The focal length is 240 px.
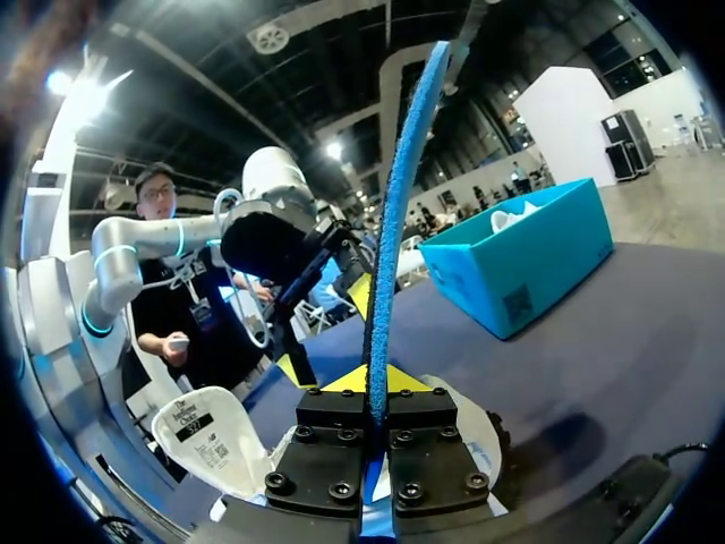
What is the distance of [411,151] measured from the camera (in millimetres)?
65

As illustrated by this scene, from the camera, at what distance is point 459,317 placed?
1.435ft

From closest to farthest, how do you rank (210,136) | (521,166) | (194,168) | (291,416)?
1. (291,416)
2. (210,136)
3. (194,168)
4. (521,166)

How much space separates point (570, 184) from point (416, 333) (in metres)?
0.44

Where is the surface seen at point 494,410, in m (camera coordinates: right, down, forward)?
(0.117, 0.133, 0.193)

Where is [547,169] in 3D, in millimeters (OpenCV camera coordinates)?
(4584, -2961, 4764)

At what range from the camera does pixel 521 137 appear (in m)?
4.97

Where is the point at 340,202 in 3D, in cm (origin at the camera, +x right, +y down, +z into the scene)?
(-118.0, -237.0, 708.5)

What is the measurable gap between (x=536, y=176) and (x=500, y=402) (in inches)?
285.65

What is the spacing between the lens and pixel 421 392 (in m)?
0.08

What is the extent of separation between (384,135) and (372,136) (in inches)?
16.13

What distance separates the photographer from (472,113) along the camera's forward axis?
5.69 meters

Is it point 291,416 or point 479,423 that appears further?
point 291,416

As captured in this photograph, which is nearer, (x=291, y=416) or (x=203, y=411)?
(x=203, y=411)

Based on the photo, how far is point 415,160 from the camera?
0.219 ft

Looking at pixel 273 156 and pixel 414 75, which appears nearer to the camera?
pixel 273 156

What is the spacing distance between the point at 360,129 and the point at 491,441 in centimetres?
728.6

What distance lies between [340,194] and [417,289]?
6.92m

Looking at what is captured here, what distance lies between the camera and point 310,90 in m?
3.91

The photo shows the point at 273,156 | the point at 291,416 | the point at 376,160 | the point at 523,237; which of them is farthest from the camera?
the point at 376,160

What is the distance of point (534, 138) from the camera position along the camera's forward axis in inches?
162.59

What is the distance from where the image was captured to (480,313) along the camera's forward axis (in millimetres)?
345

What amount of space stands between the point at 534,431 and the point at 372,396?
0.17 m
